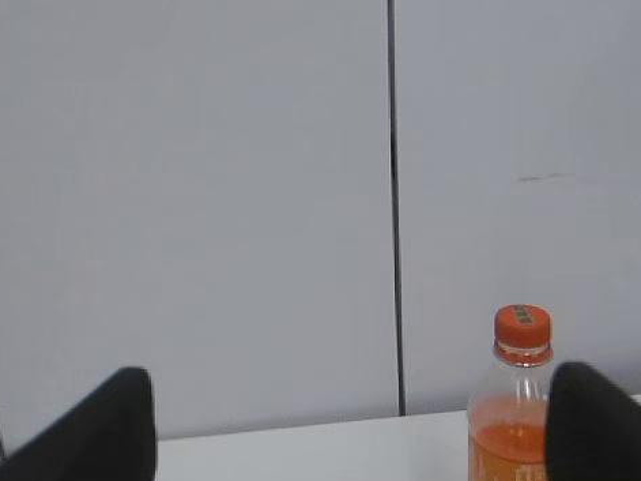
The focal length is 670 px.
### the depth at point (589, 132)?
61.7 cm

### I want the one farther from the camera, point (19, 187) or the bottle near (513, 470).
Point (19, 187)

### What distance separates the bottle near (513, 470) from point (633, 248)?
37.8 cm

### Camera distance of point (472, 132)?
60.9 cm

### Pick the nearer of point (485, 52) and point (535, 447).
Point (535, 447)

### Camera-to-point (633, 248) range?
66.0 cm

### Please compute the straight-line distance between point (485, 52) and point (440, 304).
24.5 cm

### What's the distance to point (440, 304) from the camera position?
66.6 cm

